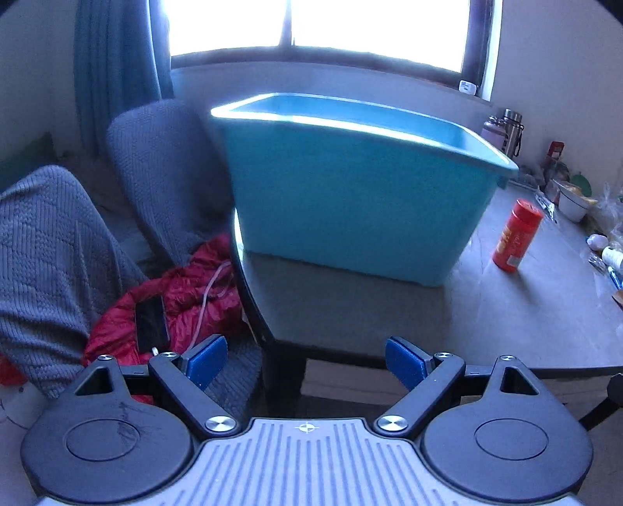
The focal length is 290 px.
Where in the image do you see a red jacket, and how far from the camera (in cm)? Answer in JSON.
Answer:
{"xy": [171, 296], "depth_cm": 66.4}

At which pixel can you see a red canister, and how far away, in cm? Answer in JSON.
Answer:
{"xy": [516, 236], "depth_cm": 35.9}

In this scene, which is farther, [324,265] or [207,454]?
[324,265]

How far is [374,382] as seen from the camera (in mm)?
321

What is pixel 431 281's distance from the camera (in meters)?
0.35

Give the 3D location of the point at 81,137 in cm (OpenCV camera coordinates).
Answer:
(-87.7, -50.9, 79.9)

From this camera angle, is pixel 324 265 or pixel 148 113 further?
pixel 148 113

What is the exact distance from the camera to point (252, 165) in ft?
0.94

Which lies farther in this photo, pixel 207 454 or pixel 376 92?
pixel 376 92

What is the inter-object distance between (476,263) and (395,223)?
20.2 centimetres

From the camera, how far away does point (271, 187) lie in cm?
30.2

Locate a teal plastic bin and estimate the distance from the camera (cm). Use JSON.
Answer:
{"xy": [351, 195], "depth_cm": 28.6}

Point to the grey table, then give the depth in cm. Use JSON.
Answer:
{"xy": [506, 319], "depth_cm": 31.4}

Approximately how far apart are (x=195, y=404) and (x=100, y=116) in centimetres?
115.1

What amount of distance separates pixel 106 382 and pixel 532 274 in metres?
0.55

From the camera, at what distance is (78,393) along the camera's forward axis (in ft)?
0.21

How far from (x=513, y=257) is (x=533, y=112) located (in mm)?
797

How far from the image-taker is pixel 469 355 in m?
0.27

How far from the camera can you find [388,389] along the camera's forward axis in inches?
13.44

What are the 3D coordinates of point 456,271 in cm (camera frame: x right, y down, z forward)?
(21.1, 0.4, 38.4)

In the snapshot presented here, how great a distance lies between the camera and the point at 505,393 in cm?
6.4
